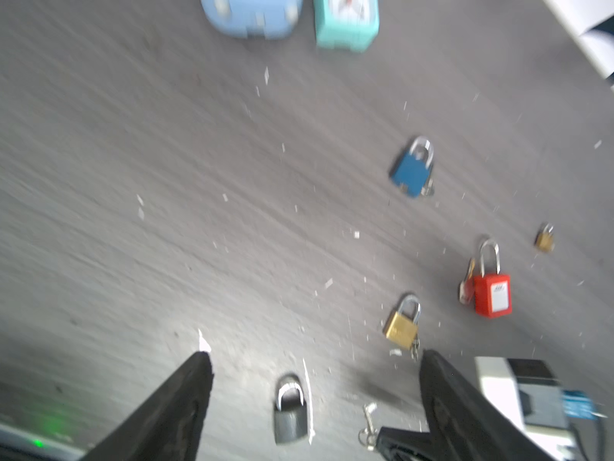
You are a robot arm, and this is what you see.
Looking at this photo, is the spot at pixel (45, 210) farther from the camera than the spot at pixel (546, 323)?
A) Yes
B) No
B)
the spot at pixel (415, 356) or the spot at pixel (547, 313) nearer to camera
A) the spot at pixel (415, 356)
B) the spot at pixel (547, 313)
A)
Estimate the true distance between the spot at pixel (546, 323) and the spot at pixel (547, 313).
A) 2.7 centimeters
B) 1.4 centimeters
B)
Give me the depth of the spot at pixel (610, 250).
A) 28.3 centimeters
B) 60.6 centimeters
C) 41.4 centimeters
C)
So how far away from us is the spot at pixel (127, 376) in this picture?
A) 37.0 centimeters
B) 61.4 centimeters
C) 22.3 centimeters
C)
depth from camera for the spot at pixel (286, 206)
A) 25.9 centimeters
B) 54.2 centimeters
C) 113.4 centimeters
D) 237.3 centimeters
A)
What's the straight distance from the spot at pixel (45, 210) over to the spot at pixel (127, 376)?
A) 8.4 centimeters
B) 14.0 centimeters
B)
